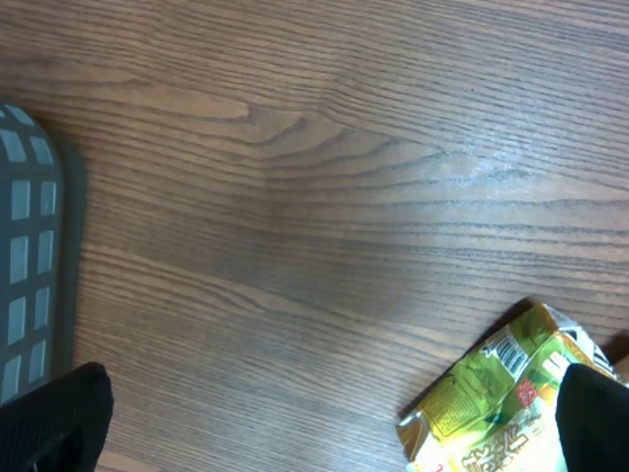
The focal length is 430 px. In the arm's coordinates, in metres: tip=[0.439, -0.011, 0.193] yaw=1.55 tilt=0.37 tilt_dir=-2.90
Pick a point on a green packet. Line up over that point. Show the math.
Green packet: pixel (477, 428)
Going straight down, the gripper lands at: (354, 256)
Offset right in the picture ≈ 0.078 m
Offset up in the picture ≈ -0.097 m
Picture right, in the arm's axes = (cos(yaw), sin(yaw)) = (cos(1.55), sin(1.55)) = (0.021, 1.000)
Picture up, in the arm's axes = (-sin(yaw), cos(yaw)) = (-1.000, 0.021)
Move = offset right × picture right + offset up × picture up = 0.078 × (0.021, 1.000) + (-0.097) × (-1.000, 0.021) = (0.099, 0.076) m
New position = tip + move = (0.439, -0.011) + (0.099, 0.076) = (0.538, 0.065) m
Length of the move = √(0.099² + 0.076²) = 0.125 m
Lined up before moving (within 0.02 m)? 0.125 ≥ 0.02, so no
